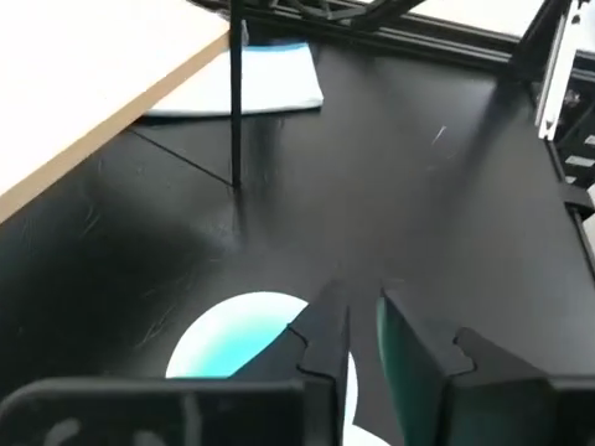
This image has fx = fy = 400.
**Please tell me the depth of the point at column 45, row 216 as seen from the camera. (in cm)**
Roughly 32.1 cm.

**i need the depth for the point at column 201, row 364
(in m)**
Roughly 0.191 m.

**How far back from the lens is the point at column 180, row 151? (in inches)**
Roughly 14.6 in.

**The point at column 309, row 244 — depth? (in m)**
Roughly 0.331 m.

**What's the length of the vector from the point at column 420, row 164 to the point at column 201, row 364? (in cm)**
Roughly 29.5 cm.

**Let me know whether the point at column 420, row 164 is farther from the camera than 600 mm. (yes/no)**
No.

